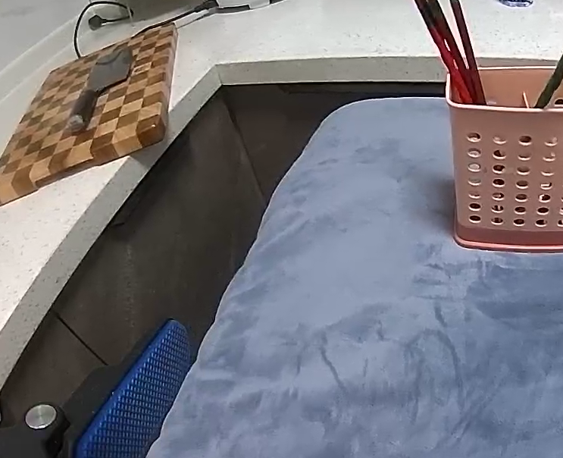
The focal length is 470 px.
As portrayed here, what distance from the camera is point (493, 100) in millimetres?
333

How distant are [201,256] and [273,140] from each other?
222mm

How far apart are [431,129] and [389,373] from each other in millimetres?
308

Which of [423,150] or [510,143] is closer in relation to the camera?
[510,143]

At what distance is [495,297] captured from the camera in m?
0.335

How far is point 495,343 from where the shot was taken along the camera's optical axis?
30.9cm

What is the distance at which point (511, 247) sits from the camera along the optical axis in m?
0.363

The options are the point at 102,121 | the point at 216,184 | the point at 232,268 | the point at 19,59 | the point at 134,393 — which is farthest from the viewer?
the point at 19,59

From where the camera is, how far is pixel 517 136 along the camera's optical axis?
287 millimetres

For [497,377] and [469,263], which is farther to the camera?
[469,263]

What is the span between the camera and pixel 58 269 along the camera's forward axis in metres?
0.464

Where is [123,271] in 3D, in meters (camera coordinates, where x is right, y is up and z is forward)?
(-0.204, -0.056, 0.575)

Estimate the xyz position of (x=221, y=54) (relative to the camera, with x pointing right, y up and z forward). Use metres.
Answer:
(-0.102, 0.272, 0.701)

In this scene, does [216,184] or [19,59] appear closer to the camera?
[216,184]

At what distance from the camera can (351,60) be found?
587 mm

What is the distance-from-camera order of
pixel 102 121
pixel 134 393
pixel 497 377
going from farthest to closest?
1. pixel 102 121
2. pixel 497 377
3. pixel 134 393

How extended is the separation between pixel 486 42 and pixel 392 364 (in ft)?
1.436

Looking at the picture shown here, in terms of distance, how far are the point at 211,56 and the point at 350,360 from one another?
1.794ft

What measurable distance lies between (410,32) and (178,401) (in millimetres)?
545

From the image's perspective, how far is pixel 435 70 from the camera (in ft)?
1.796

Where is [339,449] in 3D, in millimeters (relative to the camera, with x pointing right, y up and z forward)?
(33, -150, 291)

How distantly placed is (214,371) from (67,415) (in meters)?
0.300

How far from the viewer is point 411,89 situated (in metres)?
0.586
